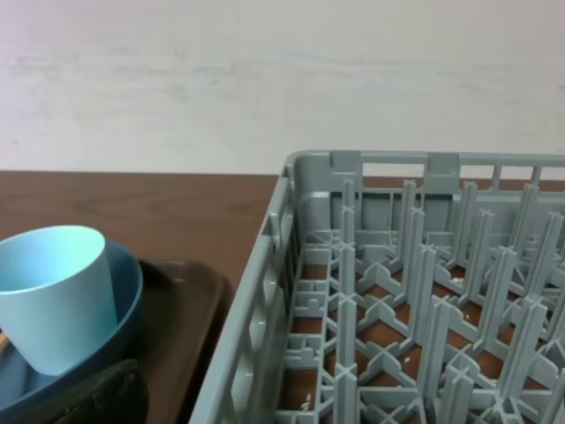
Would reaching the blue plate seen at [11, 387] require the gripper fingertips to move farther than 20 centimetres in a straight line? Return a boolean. True
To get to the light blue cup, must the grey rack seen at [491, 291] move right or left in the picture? Left.
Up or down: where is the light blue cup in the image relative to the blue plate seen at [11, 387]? Up.
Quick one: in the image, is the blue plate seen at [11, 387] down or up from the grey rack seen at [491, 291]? Down.
